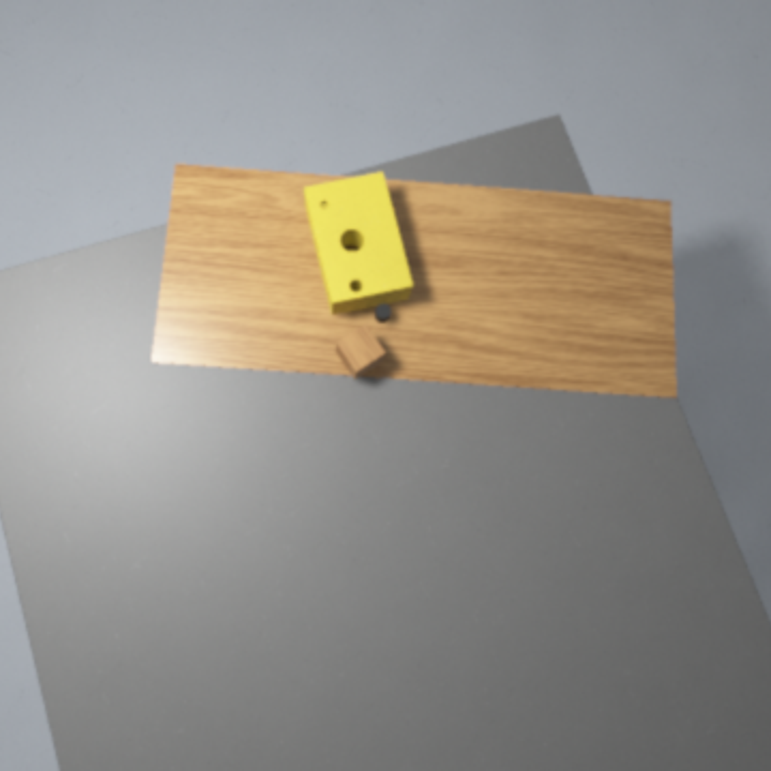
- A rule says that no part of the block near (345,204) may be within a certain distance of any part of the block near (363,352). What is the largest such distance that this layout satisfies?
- About 3.3 cm.
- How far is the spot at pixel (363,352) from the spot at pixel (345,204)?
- About 19.2 cm.
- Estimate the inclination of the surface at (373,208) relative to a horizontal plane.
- About 0 deg.
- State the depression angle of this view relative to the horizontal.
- About 76 deg.
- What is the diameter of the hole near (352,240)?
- About 3.1 cm.
